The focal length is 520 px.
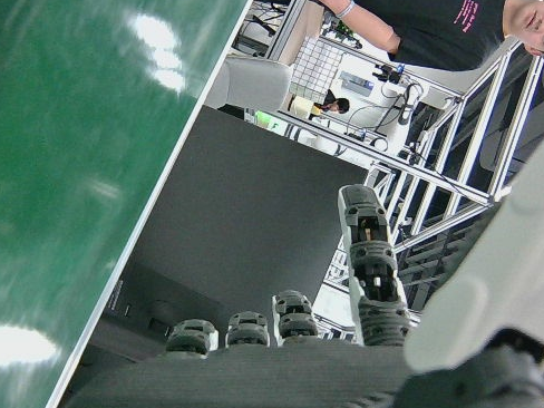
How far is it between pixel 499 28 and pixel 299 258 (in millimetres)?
1433

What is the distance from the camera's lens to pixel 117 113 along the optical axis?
167 millimetres

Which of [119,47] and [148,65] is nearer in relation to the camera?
[119,47]

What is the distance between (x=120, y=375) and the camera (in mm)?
92

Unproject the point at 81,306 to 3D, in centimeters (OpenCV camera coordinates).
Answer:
(-8.5, 4.6, 22.8)

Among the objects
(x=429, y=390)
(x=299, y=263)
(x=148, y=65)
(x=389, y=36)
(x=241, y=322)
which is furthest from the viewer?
(x=389, y=36)

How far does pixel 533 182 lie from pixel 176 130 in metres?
0.217

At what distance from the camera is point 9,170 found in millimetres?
114

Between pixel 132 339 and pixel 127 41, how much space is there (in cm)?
45.6

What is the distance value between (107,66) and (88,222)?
6.5 centimetres

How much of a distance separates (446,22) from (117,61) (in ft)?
5.491

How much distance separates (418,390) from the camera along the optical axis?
75 mm

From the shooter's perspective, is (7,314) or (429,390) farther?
(7,314)

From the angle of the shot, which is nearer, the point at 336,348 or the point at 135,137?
the point at 336,348

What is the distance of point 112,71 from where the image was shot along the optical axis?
14.9cm

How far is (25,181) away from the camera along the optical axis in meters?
0.124

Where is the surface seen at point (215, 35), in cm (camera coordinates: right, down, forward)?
(-2.8, -8.5, 26.2)

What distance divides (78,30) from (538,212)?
10.2 cm

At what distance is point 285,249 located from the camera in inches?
23.58

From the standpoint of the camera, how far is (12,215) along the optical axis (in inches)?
4.93

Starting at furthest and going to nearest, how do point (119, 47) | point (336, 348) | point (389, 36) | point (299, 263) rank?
1. point (389, 36)
2. point (299, 263)
3. point (119, 47)
4. point (336, 348)

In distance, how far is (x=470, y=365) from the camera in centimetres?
7.1

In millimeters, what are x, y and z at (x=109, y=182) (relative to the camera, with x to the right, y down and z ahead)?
(-60, -8, 190)
